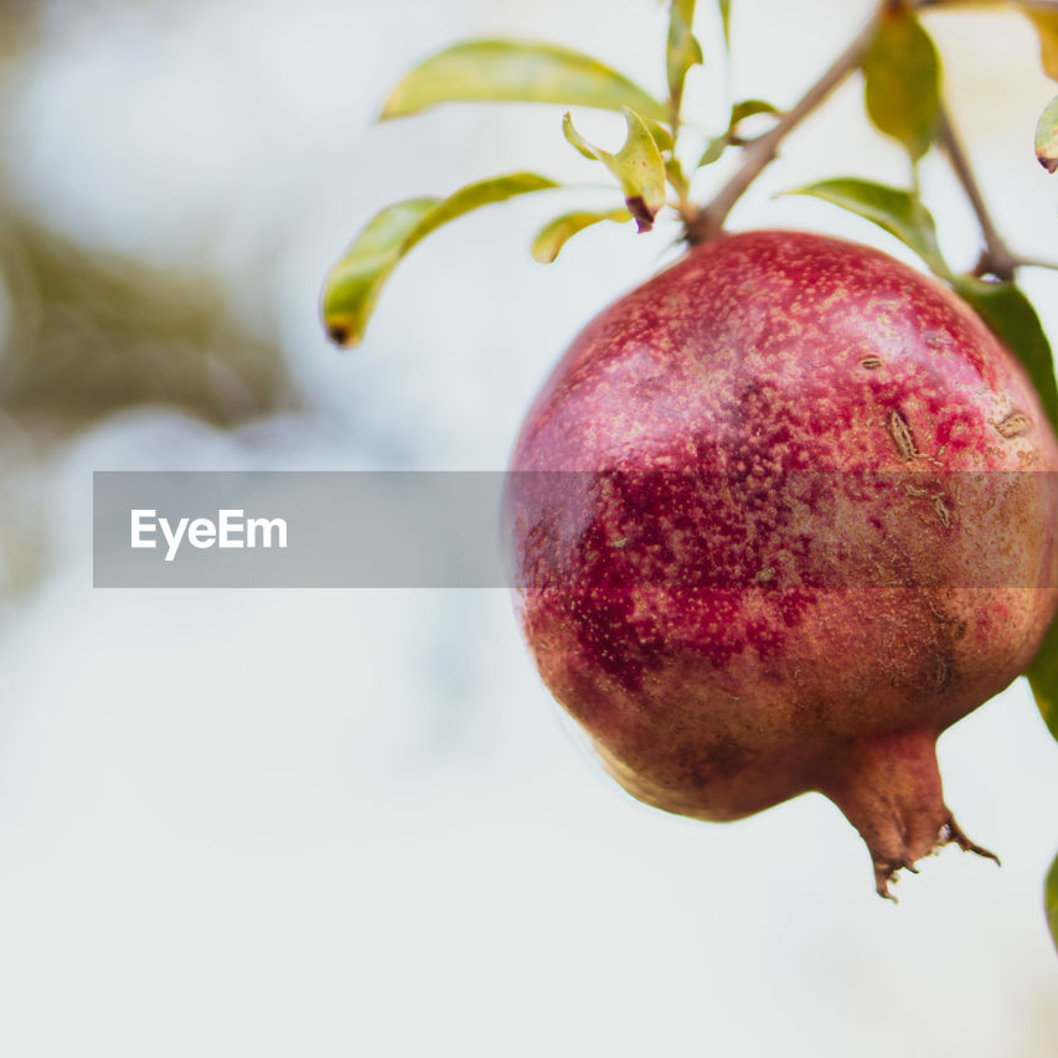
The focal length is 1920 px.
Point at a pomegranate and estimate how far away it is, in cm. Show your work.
Pixel: (785, 532)
Edges: (777, 232), (886, 894)
Apparent span = √((886 - 777)² + (894 - 232)²) = 671 px
Physical span ≈ 9.7 cm
Depth = focal length × physical span / apparent span = 1920 × 9.7 / 671 = 27.8 cm
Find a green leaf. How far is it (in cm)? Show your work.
Pixel: (517, 78)
Edges: (403, 78), (666, 111)
Apparent span = √((666 - 403)² + (111 - 78)²) = 265 px
Physical span ≈ 4.7 cm
Depth = focal length × physical span / apparent span = 1920 × 4.7 / 265 = 34.1 cm
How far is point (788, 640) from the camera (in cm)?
26.9
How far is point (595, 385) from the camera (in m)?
0.287
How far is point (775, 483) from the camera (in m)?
0.269
